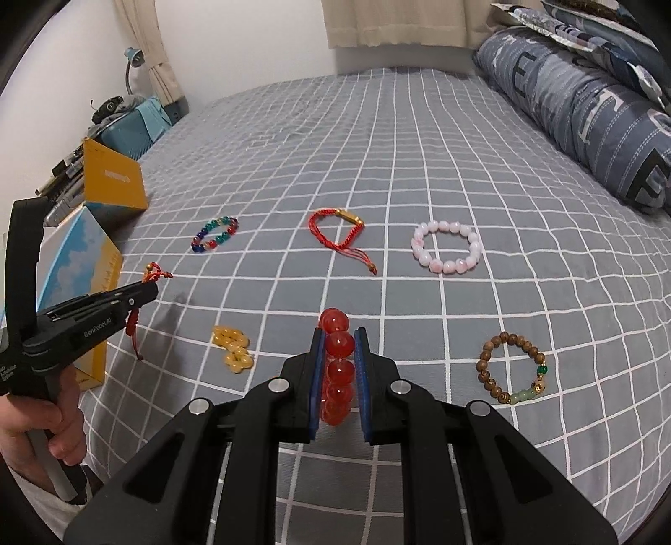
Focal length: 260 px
- 3D dist the spot at pixel 288,228 to the spot at pixel 214,76: 48.2 inches
- camera proximity the spot at pixel 288,228 vs the spot at pixel 374,436: The spot at pixel 374,436
- depth at the spot at pixel 415,255: 9.1 inches
- distance camera to the spot at pixel 470,102: 23.3 inches
- closest to lens, the spot at pixel 214,76 or the spot at pixel 457,267: The spot at pixel 457,267
